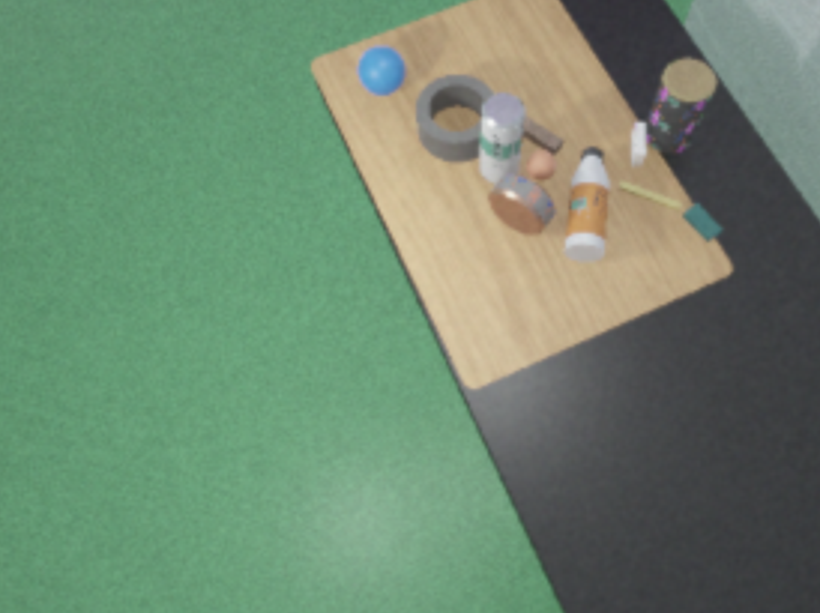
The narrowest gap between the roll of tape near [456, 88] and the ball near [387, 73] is 40 millimetres.
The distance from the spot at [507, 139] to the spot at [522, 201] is 80 millimetres.
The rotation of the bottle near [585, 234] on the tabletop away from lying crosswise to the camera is 81 deg.
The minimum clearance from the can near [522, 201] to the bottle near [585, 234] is 19 millimetres.
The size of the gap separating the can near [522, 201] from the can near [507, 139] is 19 millimetres.
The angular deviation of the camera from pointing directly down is 23 deg.
